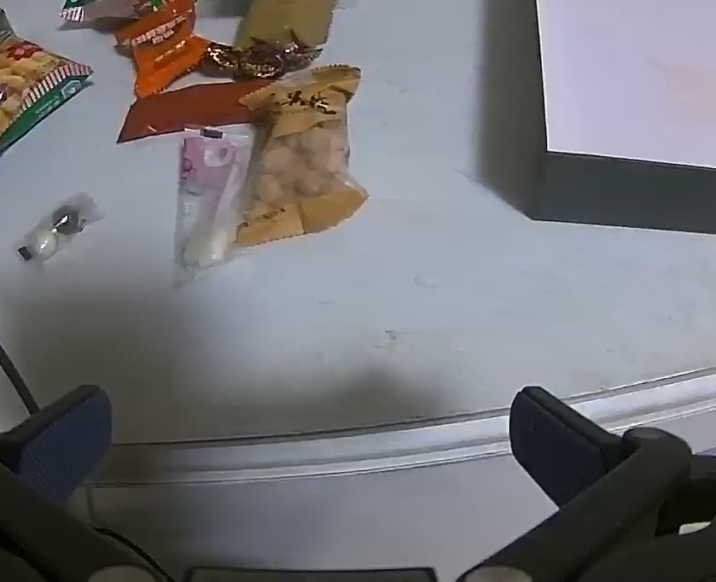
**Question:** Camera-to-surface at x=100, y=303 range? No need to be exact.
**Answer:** 28 cm

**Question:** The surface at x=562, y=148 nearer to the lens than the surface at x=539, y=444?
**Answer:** Nope

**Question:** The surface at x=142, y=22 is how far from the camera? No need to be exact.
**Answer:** 36 cm

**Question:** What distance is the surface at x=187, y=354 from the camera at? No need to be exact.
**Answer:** 26 cm

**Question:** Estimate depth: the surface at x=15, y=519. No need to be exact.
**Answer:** 6 cm

